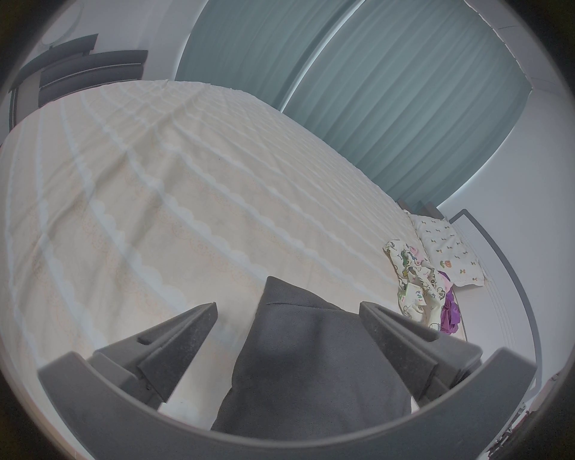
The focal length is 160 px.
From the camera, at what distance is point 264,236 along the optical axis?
213 mm

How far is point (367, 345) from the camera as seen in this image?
150 mm

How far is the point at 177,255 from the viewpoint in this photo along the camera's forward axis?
0.137 metres

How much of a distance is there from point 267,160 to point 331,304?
1.090ft

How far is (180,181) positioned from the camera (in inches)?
7.37

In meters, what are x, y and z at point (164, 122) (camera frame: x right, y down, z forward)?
(-0.265, -0.233, 0.237)

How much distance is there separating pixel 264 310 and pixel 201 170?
22.4 cm

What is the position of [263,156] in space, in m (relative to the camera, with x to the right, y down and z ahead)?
(-0.059, -0.181, 0.355)

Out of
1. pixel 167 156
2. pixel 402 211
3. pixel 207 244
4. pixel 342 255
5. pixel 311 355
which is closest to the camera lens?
pixel 311 355

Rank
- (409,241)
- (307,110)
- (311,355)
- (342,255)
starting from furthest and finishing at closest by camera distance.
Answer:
(307,110)
(409,241)
(342,255)
(311,355)

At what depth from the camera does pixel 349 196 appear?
50.7 centimetres

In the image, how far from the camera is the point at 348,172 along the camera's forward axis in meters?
0.758

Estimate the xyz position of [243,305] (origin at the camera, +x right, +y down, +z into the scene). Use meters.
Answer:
(-0.044, 0.076, 0.144)

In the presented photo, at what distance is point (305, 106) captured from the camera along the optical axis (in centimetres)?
113.0

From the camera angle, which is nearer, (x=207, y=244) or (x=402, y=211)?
(x=207, y=244)

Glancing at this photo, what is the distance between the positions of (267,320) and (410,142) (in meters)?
1.642

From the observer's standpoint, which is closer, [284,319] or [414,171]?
[284,319]

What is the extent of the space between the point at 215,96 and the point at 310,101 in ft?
3.021

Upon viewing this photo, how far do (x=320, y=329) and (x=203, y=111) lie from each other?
0.585 m

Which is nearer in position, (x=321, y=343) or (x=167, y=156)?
(x=321, y=343)

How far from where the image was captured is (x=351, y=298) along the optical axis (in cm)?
22.3

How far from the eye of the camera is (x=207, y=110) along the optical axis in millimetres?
380

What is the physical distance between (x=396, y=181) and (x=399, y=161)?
7.85 inches
